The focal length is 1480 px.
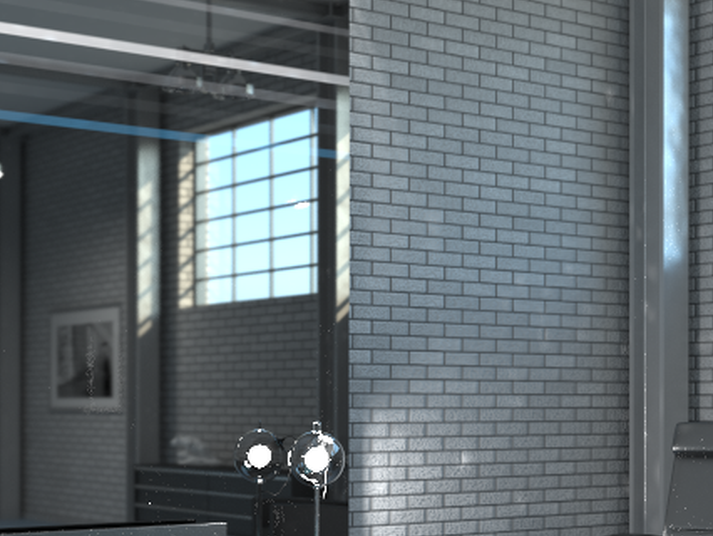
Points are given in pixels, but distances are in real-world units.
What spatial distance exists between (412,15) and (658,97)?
1.61 metres

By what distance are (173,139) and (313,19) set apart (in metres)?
0.99

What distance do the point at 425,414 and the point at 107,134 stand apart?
88.0 inches

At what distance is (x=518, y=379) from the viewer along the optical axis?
7867 mm

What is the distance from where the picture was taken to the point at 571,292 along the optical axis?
26.7 ft

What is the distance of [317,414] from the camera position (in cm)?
686

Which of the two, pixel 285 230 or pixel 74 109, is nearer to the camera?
pixel 74 109

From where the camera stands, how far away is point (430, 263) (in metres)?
7.55

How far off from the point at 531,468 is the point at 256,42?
271 cm

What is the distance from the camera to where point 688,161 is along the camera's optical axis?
8.44 meters

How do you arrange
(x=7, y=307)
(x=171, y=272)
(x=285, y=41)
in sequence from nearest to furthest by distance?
(x=7, y=307) → (x=171, y=272) → (x=285, y=41)

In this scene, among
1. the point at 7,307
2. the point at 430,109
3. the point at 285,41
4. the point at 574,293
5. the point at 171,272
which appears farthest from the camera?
the point at 574,293

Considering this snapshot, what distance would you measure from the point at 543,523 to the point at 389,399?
124 centimetres

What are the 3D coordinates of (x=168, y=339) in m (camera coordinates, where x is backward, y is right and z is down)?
(-6.40, -0.82, 0.31)

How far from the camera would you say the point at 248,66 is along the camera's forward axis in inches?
266

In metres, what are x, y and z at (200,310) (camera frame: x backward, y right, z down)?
(-6.51, -0.69, 0.19)

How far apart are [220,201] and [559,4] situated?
2.60m

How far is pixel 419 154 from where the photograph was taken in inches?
297

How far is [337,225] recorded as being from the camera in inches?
276

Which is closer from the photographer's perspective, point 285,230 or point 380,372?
point 285,230

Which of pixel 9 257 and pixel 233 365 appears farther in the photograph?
pixel 233 365

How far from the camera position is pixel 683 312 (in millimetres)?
8213

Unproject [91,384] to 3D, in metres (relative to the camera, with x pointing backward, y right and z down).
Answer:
(-6.15, -1.11, 0.49)
